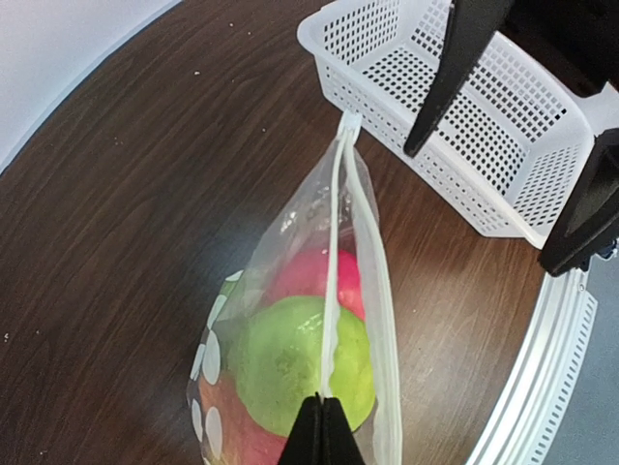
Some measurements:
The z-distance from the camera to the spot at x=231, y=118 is 362mm.
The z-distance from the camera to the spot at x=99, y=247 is 300mm.
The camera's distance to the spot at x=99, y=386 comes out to 262mm.
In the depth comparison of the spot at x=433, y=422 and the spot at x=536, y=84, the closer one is the spot at x=433, y=422.
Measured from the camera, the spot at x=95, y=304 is 283mm away.
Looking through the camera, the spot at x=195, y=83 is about 370mm away.
